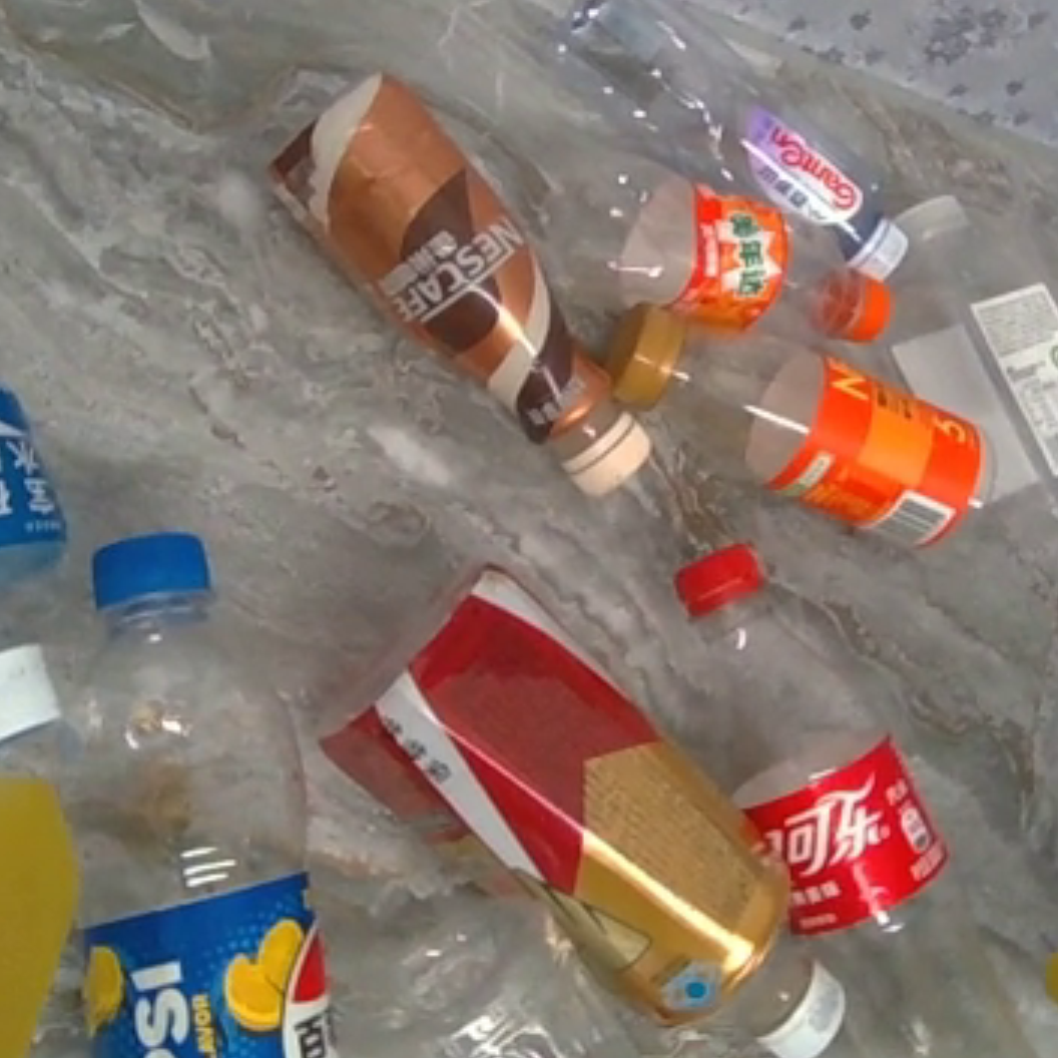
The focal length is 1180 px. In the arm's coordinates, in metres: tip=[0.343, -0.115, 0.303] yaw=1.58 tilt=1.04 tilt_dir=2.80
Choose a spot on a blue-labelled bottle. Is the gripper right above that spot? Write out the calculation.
Blue-labelled bottle: pixel (208, 1014)
Where the gripper would land: (138, 967)
Error right in the picture ≈ 0.016 m
Error up in the picture ≈ -0.009 m
Picture right, in the arm's axes = (cos(yaw), sin(yaw)) = (cos(1.58), sin(1.58)) = (-0.009, 1.000)
Picture up, in the arm's axes = (-sin(yaw), cos(yaw)) = (-1.000, -0.009)
Move = error right * picture right + error up * picture up = 0.016 * (-0.009, 1.000) + (-0.009) * (-1.000, -0.009) = (0.009, 0.016) m
New position = tip + move = (0.343, -0.115) + (0.009, 0.016) = (0.352, -0.099) m
Distance to move = sqrt(0.009^2 + 0.016^2) = 0.018 m
Lined up (within 0.02 m)? 0.018 < 0.02, so yes
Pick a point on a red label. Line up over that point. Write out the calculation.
Red label: pixel (858, 837)
Where the gripper would land: (138, 967)
Error right in the picture ≈ 0.211 m
Error up in the picture ≈ 0.045 m
Picture right, in the arm's axes = (cos(yaw), sin(yaw)) = (cos(1.58), sin(1.58)) = (-0.009, 1.000)
Picture up, in the arm's axes = (-sin(yaw), cos(yaw)) = (-1.000, -0.009)
Move = error right * picture right + error up * picture up = 0.211 * (-0.009, 1.000) + 0.045 * (-1.000, -0.009) = (-0.047, 0.211) m
New position = tip + move = (0.343, -0.115) + (-0.047, 0.211) = (0.296, 0.096) m
Distance to move = sqrt((-0.047)^2 + 0.211^2) = 0.216 m
Lined up before moving (within 0.02 m)? 0.216 >= 0.02, so no
